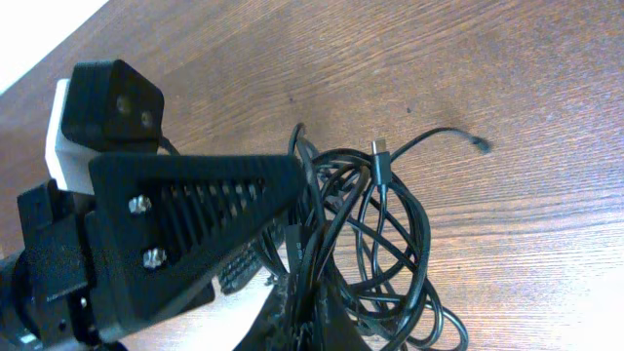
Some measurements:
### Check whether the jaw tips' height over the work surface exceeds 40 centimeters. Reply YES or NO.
NO

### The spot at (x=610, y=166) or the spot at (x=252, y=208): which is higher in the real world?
It's the spot at (x=252, y=208).

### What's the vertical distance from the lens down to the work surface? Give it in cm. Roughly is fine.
It's 30 centimeters up.

